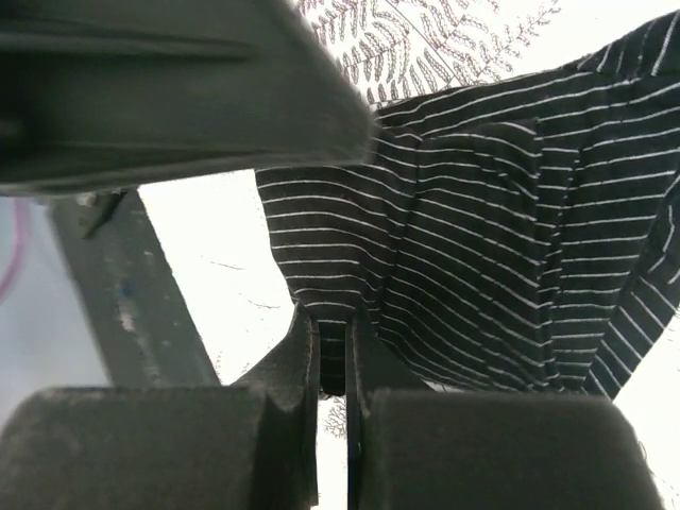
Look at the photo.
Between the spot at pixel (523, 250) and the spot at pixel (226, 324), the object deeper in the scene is the spot at pixel (226, 324).
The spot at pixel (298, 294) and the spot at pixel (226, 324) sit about 4.0in from each other.
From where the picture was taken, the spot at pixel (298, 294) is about 5.4in away.
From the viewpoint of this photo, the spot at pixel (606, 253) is 4.6in away.
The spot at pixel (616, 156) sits 4.4in from the camera.
